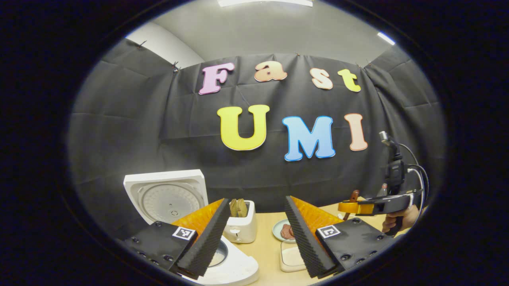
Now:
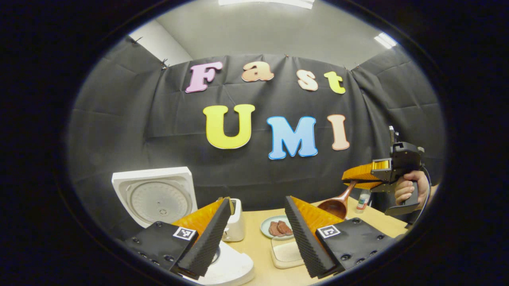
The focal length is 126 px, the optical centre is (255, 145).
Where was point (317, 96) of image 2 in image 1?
[332, 95]
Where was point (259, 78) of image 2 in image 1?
[272, 78]
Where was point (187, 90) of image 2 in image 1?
[200, 92]
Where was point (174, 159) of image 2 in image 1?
[190, 161]
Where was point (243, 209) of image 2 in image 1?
[256, 211]
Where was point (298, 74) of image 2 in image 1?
[312, 72]
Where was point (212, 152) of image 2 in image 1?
[228, 154]
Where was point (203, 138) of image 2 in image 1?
[218, 140]
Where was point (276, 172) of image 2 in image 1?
[292, 174]
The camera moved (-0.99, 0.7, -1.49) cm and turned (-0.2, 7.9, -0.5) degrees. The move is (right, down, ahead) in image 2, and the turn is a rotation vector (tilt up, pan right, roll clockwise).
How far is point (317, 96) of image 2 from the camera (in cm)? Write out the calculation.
In image 1: (332, 95)
Lens distortion: too large to triangulate
Estimated depth ~ 84.0 cm
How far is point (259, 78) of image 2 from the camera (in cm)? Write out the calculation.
In image 1: (272, 78)
Lens distortion: too large to triangulate
Estimated depth ~ 87.8 cm
